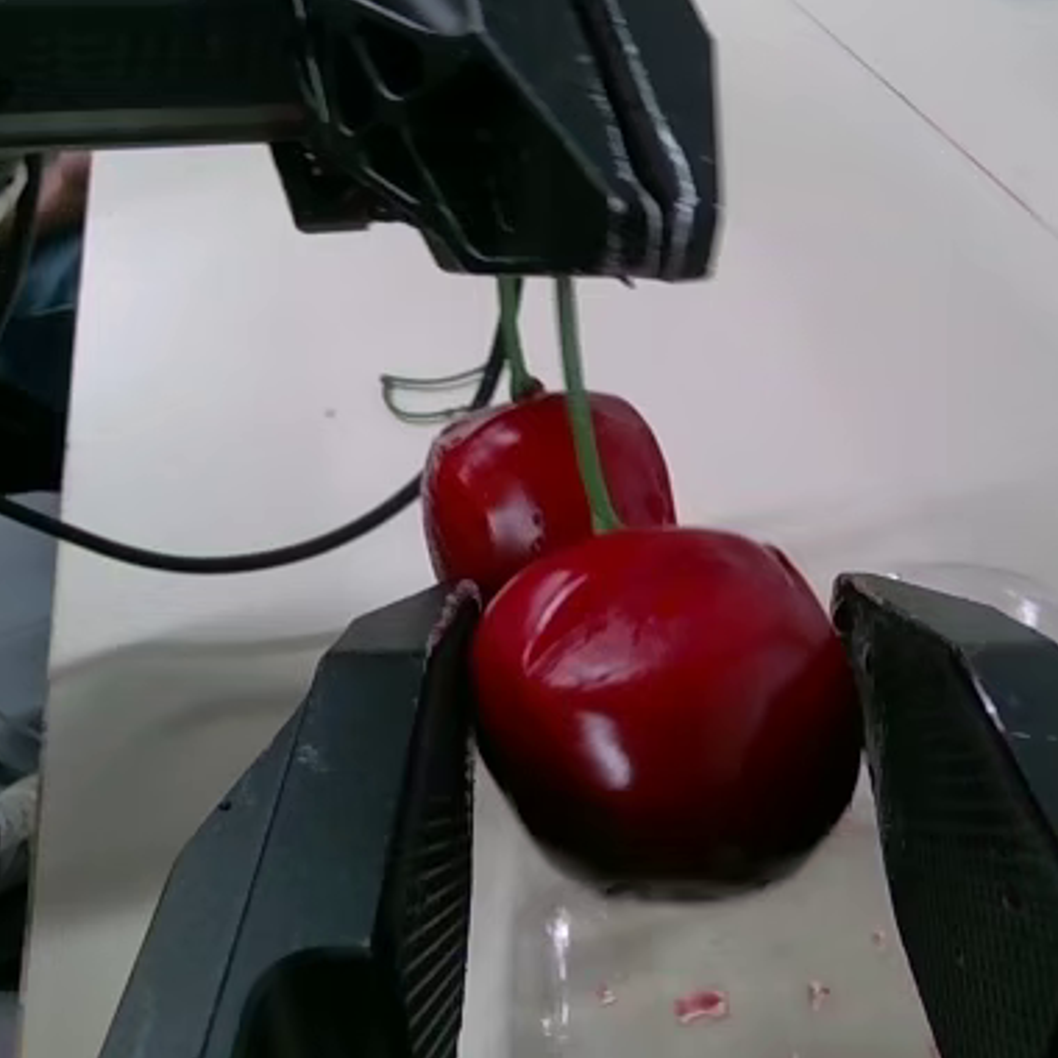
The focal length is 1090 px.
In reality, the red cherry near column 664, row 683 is 1 inch wide.
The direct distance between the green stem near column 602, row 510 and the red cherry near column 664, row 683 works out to 1 inch.
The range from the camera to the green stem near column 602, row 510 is 4 inches.
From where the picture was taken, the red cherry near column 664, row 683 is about 3 inches away.
